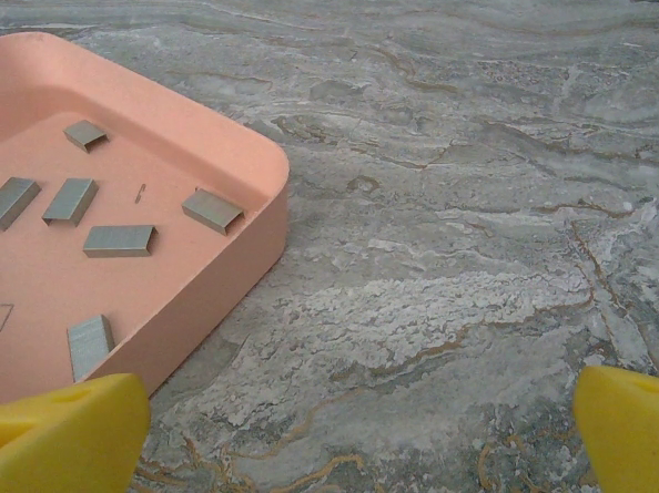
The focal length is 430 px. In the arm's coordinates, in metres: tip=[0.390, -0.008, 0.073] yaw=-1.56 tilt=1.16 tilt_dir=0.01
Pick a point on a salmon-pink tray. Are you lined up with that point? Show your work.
Salmon-pink tray: at (169, 149)
Going straight down, the gripper lands at: (360, 456)
Offset right in the picture ≈ -0.091 m
Offset up in the picture ≈ 0.132 m
Picture right, in the arm's axes = (cos(yaw), sin(yaw)) = (cos(-1.56), sin(-1.56)) = (0.011, -1.000)
Picture up, in the arm's axes = (-sin(yaw), cos(yaw)) = (1.000, 0.011)
Move = offset right × picture right + offset up × picture up = -0.091 × (0.011, -1.000) + 0.132 × (1.000, 0.011) = (0.131, 0.092) m
Target = tip + move = (0.390, -0.008) + (0.131, 0.092) = (0.521, 0.084) m
Length of the move = √(0.131² + 0.092²) = 0.160 m
Lined up (within 0.02 m)? 0.160 ≥ 0.02, so no
